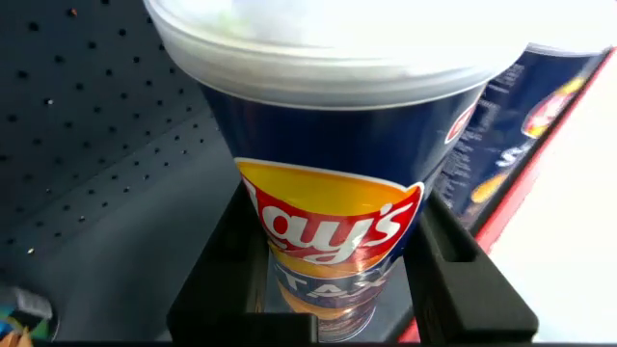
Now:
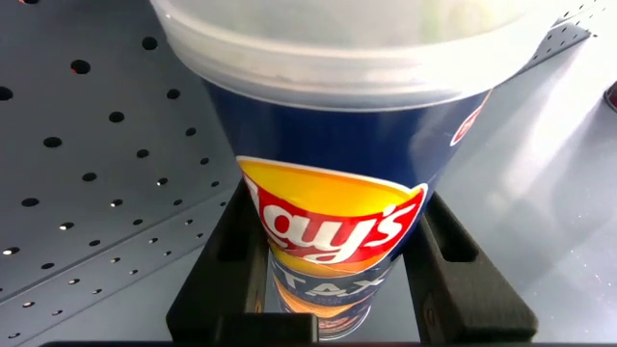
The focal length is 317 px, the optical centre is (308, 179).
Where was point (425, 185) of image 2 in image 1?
on the gripper
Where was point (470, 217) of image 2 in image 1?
hidden
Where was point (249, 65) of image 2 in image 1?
moved
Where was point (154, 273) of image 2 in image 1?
[216, 148]
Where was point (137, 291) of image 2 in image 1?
[209, 157]
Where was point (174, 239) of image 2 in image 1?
hidden
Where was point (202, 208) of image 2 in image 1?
hidden
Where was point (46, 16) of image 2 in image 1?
out of view
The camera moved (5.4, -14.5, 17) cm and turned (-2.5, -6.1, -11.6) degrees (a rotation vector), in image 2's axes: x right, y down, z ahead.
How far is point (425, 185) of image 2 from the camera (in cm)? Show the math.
In image 1: it moves with the camera, so can't triangulate
Depth by eye: about 6.7 cm
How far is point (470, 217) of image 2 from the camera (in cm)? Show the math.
In image 1: hidden, so can't triangulate
Depth by eye: about 25.5 cm
